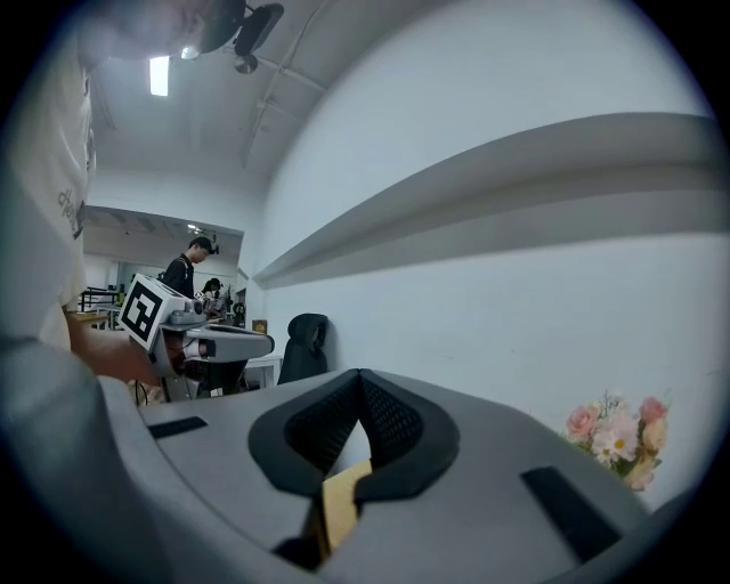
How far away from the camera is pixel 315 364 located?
0.659 meters

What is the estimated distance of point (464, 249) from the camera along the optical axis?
393 millimetres

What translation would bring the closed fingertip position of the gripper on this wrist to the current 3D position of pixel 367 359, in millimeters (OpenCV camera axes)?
(23, 212, 502)

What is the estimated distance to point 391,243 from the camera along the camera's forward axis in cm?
57.6

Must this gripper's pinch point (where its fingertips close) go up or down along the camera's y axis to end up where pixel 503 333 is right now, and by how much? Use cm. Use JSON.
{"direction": "down", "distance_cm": 4.6}

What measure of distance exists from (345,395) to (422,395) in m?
0.042

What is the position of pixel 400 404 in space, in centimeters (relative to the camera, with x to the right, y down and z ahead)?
(1.7, 5.2, 6.8)

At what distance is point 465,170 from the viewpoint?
28.9cm

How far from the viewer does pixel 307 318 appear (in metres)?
0.852

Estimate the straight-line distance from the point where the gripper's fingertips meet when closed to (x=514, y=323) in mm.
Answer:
381

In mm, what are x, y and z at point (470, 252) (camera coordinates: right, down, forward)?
(264, -88, 382)

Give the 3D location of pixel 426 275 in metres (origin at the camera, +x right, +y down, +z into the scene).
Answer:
(0.177, -0.036, 0.471)

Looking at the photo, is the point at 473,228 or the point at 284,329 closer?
the point at 473,228

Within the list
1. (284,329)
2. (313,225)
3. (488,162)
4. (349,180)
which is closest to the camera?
(488,162)

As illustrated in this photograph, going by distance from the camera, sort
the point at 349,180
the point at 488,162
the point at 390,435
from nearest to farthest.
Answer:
the point at 390,435, the point at 488,162, the point at 349,180

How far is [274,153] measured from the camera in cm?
186.9

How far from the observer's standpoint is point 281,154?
190.1cm

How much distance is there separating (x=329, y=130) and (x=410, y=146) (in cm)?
73.9

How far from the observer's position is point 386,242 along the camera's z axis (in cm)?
59.6

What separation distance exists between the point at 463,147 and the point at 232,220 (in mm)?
2849

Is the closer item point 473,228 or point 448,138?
point 448,138

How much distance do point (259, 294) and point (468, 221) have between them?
8.361 ft

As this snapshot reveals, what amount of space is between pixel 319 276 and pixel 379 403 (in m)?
0.906

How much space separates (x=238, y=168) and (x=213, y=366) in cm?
318.4

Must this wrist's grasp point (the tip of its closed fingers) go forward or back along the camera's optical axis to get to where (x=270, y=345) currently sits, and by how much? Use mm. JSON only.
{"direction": "forward", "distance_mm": 88}

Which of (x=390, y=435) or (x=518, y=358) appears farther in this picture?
(x=518, y=358)

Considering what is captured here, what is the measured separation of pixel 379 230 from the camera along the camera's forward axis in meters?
0.622
